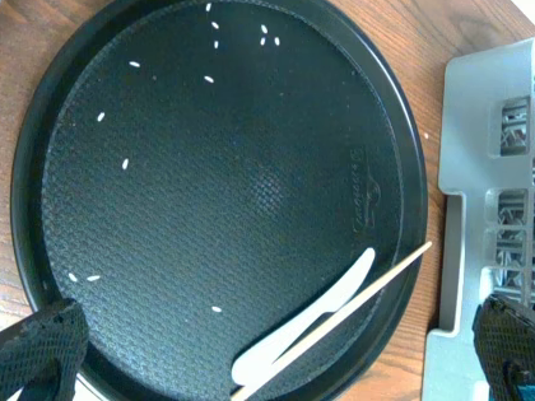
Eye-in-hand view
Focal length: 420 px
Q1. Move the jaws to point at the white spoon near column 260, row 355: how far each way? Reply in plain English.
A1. Needs 17 millimetres to the left and 200 millimetres down to point at the white spoon near column 260, row 355.

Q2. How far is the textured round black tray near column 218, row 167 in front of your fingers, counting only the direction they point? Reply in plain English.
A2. I'd say 219 millimetres.

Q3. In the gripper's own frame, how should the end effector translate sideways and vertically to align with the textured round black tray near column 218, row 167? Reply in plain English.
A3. In the gripper's own frame, pointing the fingers straight at the textured round black tray near column 218, row 167 calls for a shift of 49 millimetres to the left and 65 millimetres down.

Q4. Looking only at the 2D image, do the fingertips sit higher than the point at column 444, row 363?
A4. Yes.

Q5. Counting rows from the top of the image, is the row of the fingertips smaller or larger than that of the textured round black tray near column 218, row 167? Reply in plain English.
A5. The row number is larger for the fingertips.

